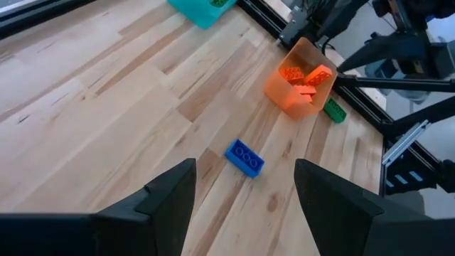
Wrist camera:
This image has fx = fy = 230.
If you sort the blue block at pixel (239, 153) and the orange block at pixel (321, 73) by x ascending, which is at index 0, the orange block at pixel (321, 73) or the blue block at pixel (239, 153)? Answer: the blue block
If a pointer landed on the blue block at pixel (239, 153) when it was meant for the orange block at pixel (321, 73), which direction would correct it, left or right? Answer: right
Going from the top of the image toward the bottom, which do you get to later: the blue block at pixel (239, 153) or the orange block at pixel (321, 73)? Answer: the blue block
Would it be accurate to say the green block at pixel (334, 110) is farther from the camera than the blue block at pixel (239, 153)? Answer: yes
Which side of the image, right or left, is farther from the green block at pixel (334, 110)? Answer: left
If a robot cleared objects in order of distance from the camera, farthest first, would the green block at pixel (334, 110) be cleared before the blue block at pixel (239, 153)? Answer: yes
